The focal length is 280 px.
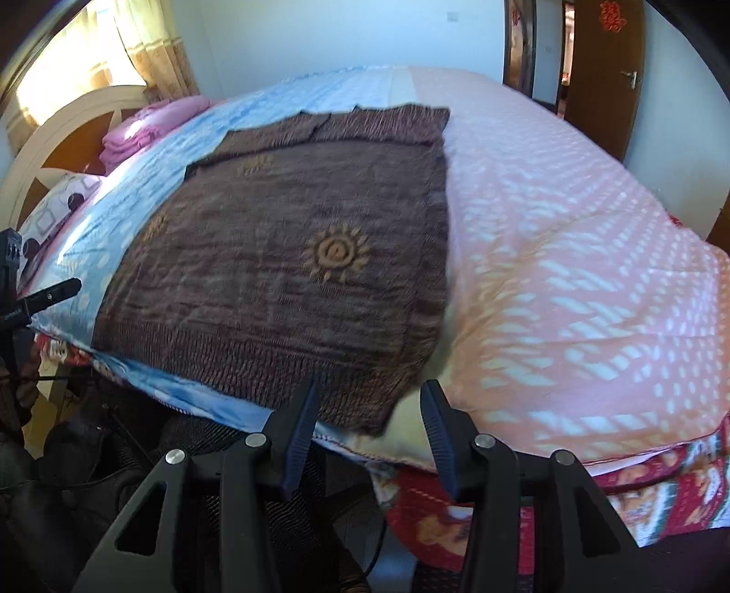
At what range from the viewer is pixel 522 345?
0.125 metres

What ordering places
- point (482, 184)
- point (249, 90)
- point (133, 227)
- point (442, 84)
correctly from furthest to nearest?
point (249, 90) > point (442, 84) > point (133, 227) > point (482, 184)

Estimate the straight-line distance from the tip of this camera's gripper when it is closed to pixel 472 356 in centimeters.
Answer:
5.6

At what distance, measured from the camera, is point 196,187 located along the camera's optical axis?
31.8 cm

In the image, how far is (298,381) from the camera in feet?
0.585

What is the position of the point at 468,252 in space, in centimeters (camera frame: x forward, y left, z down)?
(20.0, -7.6, -4.6)

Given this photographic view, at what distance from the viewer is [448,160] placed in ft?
0.883

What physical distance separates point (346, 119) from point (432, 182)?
0.267m

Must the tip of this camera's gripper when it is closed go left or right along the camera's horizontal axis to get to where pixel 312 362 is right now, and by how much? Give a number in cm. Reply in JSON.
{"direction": "left", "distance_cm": 3.8}

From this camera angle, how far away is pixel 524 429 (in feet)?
0.322

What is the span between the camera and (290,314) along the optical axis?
19.8 centimetres

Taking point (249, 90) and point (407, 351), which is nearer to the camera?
point (407, 351)

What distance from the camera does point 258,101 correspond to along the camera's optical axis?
0.702 m

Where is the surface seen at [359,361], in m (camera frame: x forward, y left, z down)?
(0.176, 0.005, 0.031)

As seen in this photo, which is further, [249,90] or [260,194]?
[249,90]

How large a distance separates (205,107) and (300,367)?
1718 millimetres

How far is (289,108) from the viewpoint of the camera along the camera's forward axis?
529mm

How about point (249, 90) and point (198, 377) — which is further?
point (249, 90)

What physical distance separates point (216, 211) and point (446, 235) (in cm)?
24.6

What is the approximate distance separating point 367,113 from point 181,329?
1.407 feet

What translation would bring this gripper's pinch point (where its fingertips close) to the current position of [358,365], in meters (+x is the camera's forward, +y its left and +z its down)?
(0.046, 0.007, -0.004)

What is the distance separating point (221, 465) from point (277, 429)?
22 mm

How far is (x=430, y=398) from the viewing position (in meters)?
0.100

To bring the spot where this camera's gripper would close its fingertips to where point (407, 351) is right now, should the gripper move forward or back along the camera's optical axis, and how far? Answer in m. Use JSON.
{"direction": "forward", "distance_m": 0.040}

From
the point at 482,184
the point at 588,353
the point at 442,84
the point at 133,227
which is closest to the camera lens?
the point at 588,353

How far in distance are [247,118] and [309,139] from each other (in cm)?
42.0

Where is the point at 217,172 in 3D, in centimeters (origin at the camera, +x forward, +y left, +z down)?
(33.5, 22.4, -21.1)
